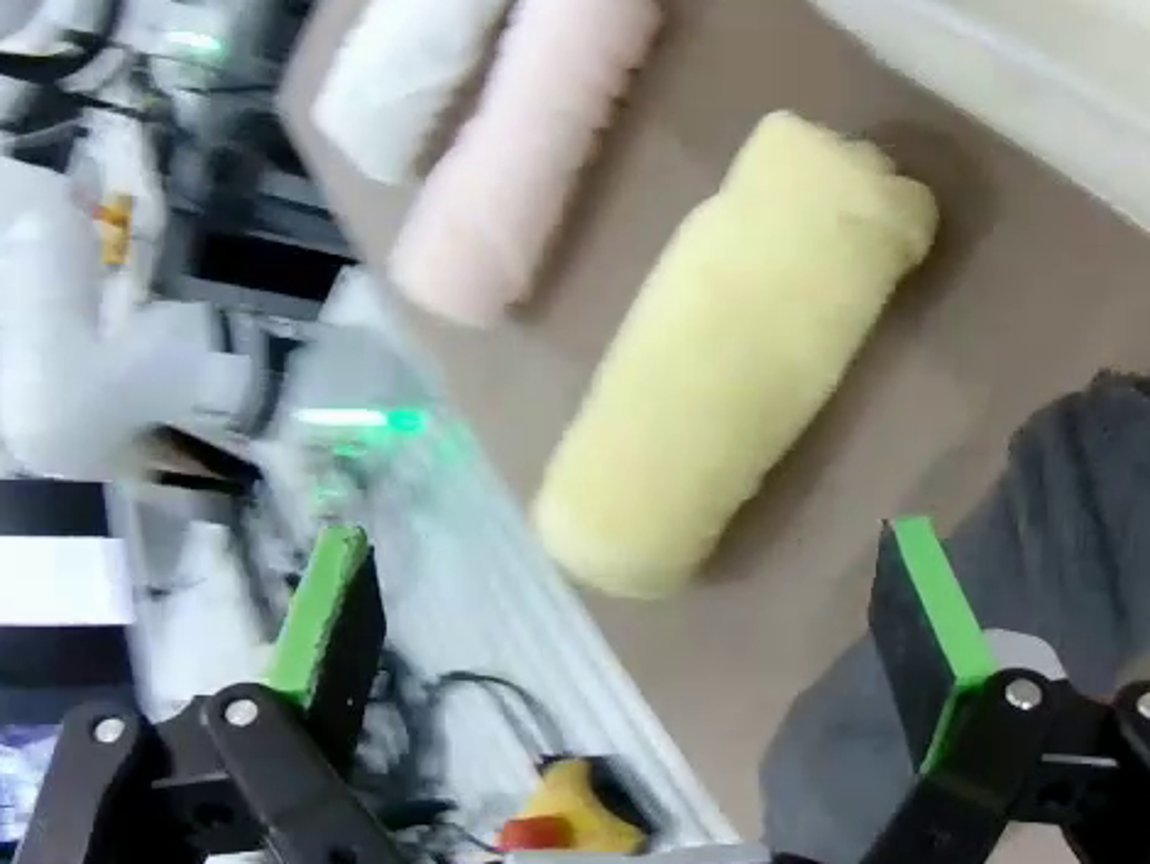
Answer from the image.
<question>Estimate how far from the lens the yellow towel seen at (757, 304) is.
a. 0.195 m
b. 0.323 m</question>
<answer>b.</answer>
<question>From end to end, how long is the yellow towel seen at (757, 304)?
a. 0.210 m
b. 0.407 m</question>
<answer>a.</answer>
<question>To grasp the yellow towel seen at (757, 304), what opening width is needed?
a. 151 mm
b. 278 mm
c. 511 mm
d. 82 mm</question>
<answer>d.</answer>
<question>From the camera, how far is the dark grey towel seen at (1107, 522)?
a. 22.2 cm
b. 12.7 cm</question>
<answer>a.</answer>
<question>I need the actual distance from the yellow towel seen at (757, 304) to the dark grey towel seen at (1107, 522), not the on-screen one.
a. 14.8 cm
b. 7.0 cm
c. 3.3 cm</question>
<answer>a.</answer>
